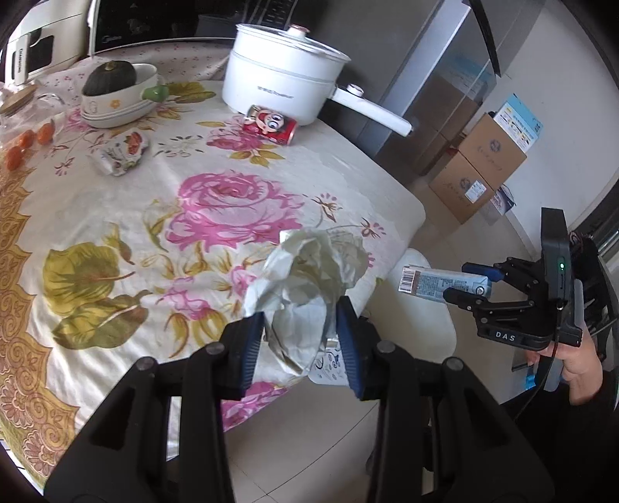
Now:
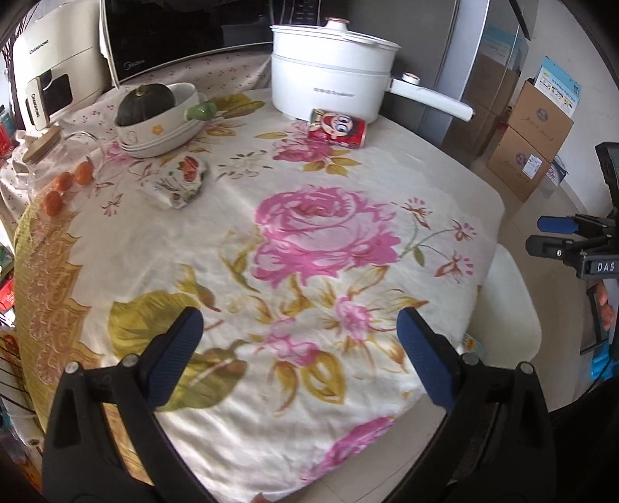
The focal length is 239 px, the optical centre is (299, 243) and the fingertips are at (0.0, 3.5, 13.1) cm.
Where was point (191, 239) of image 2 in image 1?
[123, 202]
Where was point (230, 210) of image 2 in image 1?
[159, 183]
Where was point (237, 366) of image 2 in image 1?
[140, 312]
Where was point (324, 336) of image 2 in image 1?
[215, 296]
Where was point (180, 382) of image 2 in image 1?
[93, 322]
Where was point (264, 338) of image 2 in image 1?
[166, 291]
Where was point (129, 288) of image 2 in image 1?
[65, 238]
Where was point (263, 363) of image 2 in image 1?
[161, 312]
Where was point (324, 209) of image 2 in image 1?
[238, 191]
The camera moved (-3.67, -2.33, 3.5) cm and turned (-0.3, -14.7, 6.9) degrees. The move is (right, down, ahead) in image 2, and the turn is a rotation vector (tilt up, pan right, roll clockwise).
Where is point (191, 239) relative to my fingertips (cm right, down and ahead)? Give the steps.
Same point in image 1: (123, 202)
Lens distortion: too large to triangulate
Estimated depth ≈ 23.5 cm
Right of the camera ≈ -11.4 cm
Down from the camera ≈ -0.5 cm
Offset = (right, down, depth) - fingertips = (-11.4, -0.5, 23.5) - (0.0, 3.5, 13.1) = (-11.4, -4.0, 10.4) cm
If I closed now, would that point be between the fingertips? no
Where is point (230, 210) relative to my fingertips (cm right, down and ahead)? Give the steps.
Same point in image 1: (159, 183)
Lens distortion: too large to triangulate
Estimated depth ≈ 26.0 cm
Right of the camera ≈ -7.7 cm
Down from the camera ≈ -3.7 cm
Offset = (right, down, depth) - fingertips = (-7.7, -3.7, 26.0) - (0.0, 3.5, 13.1) = (-7.7, -7.2, 12.9) cm
If I closed now, would that point be between the fingertips? no
